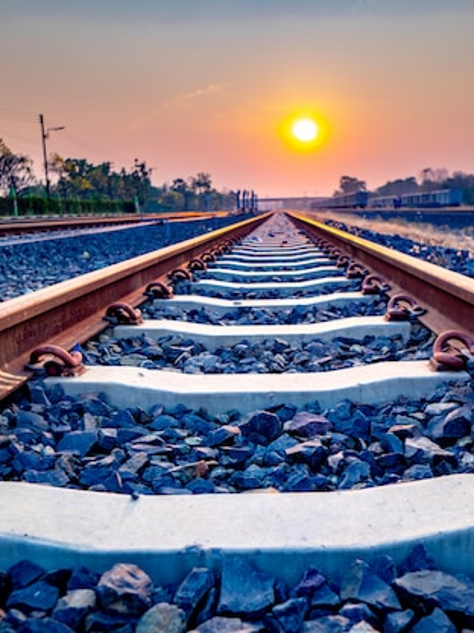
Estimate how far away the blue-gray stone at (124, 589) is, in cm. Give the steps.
Endpoints: (96, 588), (152, 588)
Actual size ≈ 11.7 cm
Size in the image = 152 − 96 = 56 px
Focal length ≈ 630 px
Distance from the camera = focal length × actual size / size in the image = 630 × 11.7 / 56 = 131.6 cm
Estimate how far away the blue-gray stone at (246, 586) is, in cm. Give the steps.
Endpoints: (241, 557), (241, 615)
Actual size ≈ 12.3 cm
Size in the image = 615 − 557 = 58 px
Distance from the camera = focal length × actual size / size in the image = 630 × 12.3 / 58 = 133.6 cm
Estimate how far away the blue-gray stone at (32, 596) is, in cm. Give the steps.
Endpoints: (8, 597), (59, 595)
Actual size ≈ 10.8 cm
Size in the image = √((59 − 8)² + (597 − 595)²) = 51 px
Distance from the camera = focal length × actual size / size in the image = 630 × 10.8 / 51 = 133.4 cm
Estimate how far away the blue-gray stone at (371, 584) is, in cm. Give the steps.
Endpoints: (341, 588), (401, 607)
Actual size ≈ 13.6 cm
Size in the image = √((401 − 341)² + (607 − 588)²) = 63 px
Distance from the camera = focal length × actual size / size in the image = 630 × 13.6 / 63 = 136.0 cm
